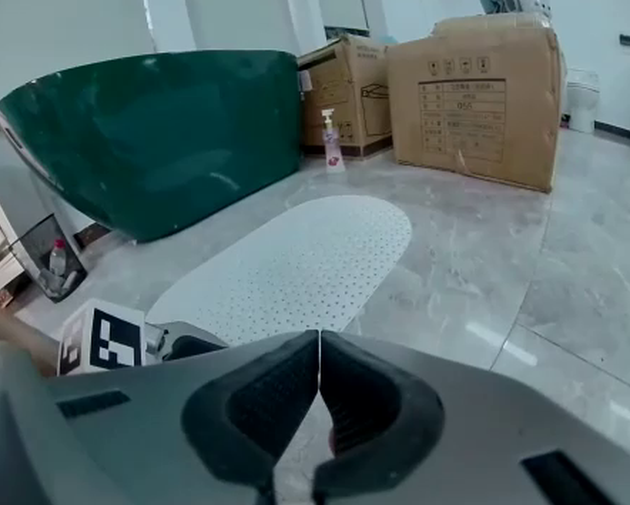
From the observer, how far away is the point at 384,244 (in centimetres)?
41.8

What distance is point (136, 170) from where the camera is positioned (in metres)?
0.498

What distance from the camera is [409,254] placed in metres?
0.381

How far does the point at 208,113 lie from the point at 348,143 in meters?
0.600

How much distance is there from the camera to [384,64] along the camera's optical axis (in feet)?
2.342

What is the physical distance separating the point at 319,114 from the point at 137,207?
860mm

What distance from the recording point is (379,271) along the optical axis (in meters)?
0.365

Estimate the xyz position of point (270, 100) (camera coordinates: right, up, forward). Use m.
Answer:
(-0.176, 0.565, 0.684)

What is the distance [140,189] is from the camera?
53.5 cm

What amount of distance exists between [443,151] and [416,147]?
105 millimetres

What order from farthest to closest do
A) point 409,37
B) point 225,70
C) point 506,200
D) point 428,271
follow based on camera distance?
point 409,37 → point 225,70 → point 506,200 → point 428,271

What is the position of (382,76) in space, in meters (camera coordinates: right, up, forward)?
(0.298, 0.779, 0.744)

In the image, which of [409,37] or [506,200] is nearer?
[506,200]

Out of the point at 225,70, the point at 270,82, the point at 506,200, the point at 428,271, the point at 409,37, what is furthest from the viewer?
the point at 409,37

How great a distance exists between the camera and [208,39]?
0.842 metres

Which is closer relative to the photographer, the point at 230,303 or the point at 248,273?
the point at 230,303

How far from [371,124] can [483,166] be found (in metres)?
0.522

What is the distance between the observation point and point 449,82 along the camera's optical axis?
44.6 cm

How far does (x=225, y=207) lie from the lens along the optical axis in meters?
0.781

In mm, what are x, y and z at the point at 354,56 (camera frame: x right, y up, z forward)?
(146, 752, 624)

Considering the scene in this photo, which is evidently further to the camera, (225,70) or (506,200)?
(225,70)

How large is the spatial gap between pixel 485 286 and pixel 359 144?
2.569ft

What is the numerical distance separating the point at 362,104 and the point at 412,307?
32.92 inches
